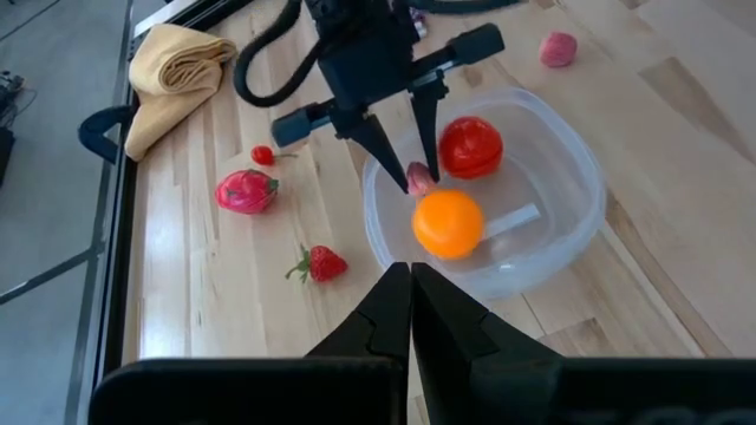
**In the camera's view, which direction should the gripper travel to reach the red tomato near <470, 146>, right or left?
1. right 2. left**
1. right

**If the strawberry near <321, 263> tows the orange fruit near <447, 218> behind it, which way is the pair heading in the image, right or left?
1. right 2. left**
2. left

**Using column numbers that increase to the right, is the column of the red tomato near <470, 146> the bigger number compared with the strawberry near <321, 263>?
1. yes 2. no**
1. yes

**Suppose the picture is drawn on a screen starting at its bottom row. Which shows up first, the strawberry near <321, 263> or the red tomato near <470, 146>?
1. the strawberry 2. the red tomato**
1. the strawberry

